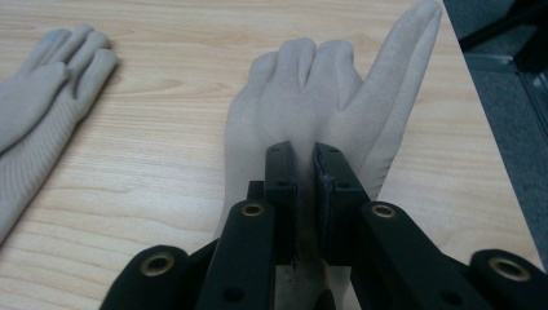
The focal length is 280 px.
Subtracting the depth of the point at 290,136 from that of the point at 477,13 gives 1081 mm.
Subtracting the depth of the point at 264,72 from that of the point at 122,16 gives 83 mm.
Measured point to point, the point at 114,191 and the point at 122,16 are 200 mm apart.
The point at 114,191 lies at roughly 170 mm from the camera.
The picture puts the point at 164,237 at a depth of 154 mm.
